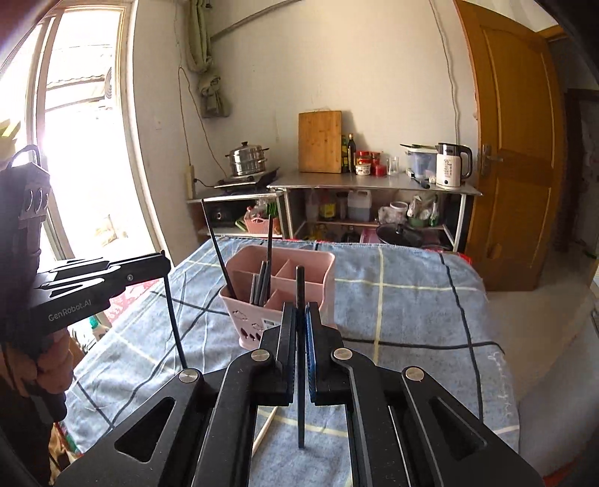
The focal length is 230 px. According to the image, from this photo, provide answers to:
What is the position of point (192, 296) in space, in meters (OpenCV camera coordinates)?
(-0.236, 0.100, 0.471)

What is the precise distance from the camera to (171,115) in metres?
1.165

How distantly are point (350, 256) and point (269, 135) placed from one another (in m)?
1.378

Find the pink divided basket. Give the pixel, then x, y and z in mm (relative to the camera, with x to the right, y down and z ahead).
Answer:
(243, 321), at (-76, 99, 310)

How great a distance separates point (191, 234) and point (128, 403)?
1.451 meters

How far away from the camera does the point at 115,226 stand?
2974 mm

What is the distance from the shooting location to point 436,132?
1171 millimetres

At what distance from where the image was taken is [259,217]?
137.2 cm

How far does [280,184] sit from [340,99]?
0.749 m

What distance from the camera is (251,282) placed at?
325 mm

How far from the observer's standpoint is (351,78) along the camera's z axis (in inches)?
46.65

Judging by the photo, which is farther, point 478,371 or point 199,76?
point 199,76

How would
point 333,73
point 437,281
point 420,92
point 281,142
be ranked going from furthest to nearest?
point 281,142 > point 333,73 > point 420,92 > point 437,281

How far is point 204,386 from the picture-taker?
0.066 metres

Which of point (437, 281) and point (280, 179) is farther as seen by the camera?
point (280, 179)

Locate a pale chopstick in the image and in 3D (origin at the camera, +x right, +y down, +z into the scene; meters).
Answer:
(264,430), at (-0.041, 0.217, 0.215)

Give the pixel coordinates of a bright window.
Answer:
(82,149)

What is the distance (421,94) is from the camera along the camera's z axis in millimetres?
1081

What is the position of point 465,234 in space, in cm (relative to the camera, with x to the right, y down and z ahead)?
(101.3, -10.3, 112.7)

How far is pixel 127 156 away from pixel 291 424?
1.518 metres
